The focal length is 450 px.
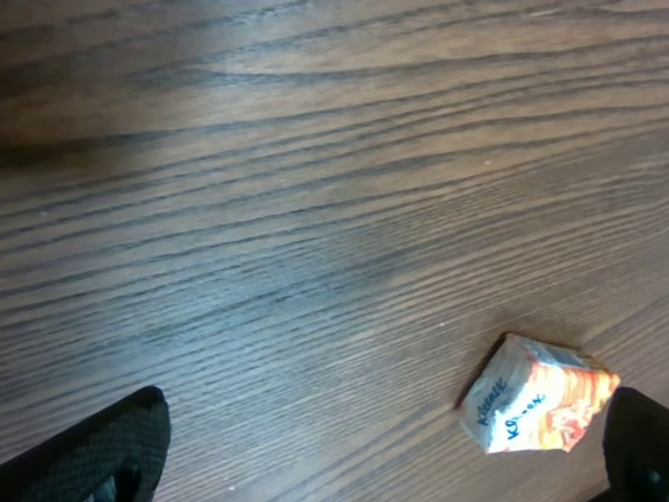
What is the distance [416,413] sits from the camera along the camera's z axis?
21.5 centimetres

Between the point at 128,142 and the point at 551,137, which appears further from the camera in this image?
the point at 551,137

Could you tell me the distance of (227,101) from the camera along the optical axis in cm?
12.6

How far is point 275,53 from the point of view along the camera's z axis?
12.4 centimetres

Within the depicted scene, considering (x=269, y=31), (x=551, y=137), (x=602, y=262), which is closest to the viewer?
(x=269, y=31)

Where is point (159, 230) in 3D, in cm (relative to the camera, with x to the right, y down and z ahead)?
(-5.0, -0.6, 13.5)

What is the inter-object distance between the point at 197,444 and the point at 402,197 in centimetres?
12.0

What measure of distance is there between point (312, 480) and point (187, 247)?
13.2cm

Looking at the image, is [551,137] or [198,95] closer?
[198,95]

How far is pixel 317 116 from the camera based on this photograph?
13.6 cm

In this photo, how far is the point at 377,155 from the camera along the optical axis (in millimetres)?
148

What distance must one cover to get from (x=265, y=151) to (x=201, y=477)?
0.13 m

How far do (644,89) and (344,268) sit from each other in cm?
14.5

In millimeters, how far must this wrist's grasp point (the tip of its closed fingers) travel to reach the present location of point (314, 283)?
72

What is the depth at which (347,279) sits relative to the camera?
0.544ft

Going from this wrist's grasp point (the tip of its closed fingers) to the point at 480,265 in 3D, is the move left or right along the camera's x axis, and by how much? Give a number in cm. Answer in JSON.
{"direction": "right", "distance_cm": 5.3}

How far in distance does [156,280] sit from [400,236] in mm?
82

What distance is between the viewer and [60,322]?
0.451ft

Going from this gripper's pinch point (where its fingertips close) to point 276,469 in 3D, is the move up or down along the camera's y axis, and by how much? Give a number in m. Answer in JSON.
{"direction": "down", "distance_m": 0.060}

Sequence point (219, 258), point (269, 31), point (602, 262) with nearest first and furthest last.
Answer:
point (269, 31)
point (219, 258)
point (602, 262)

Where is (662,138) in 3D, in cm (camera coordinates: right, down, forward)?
(15.0, -5.1, 19.2)

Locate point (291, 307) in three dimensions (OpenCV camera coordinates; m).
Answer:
(-0.015, 0.020, 0.163)

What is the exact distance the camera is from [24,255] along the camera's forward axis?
12.6 cm

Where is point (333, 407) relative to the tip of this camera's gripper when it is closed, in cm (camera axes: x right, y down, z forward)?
(-0.8, 3.3, 9.8)

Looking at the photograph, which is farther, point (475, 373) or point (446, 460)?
point (446, 460)

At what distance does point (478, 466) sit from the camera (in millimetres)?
259

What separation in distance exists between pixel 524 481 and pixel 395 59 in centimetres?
28.4
